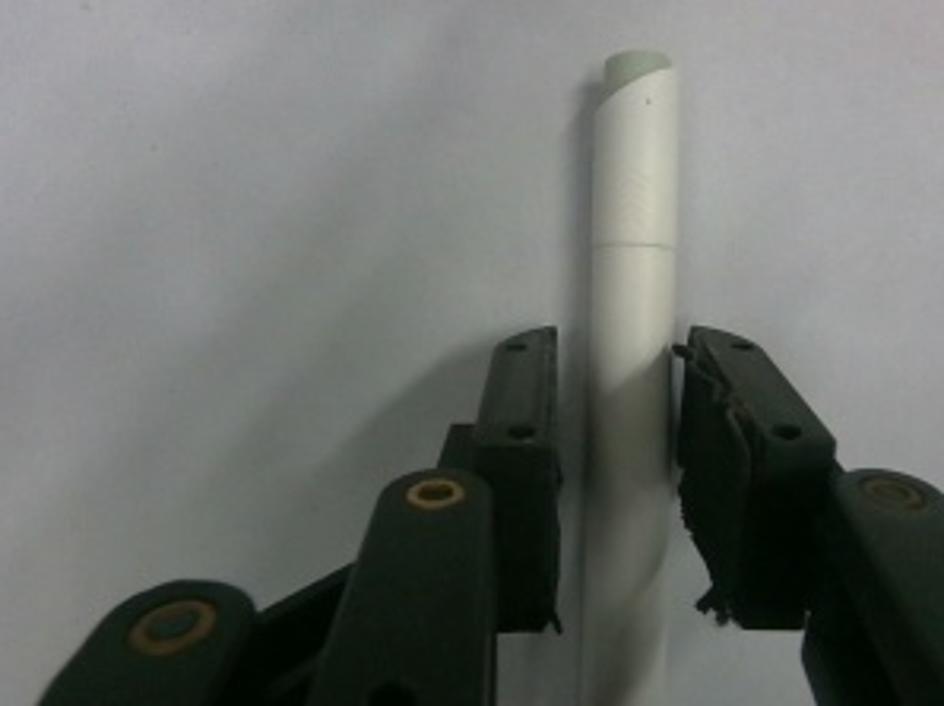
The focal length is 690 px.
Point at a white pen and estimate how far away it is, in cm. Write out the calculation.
Position in the image: (631, 283)
Edges: (587, 396), (670, 398)
Size in the image = √((670 − 587)² + (398 − 396)²) = 83 px
Physical size ≈ 1.1 cm
Depth = focal length × physical size ÷ size in the image = 690 × 1.1 ÷ 83 = 9.1 cm
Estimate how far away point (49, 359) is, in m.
0.110
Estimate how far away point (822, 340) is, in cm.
11.3
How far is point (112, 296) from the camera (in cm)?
10.9
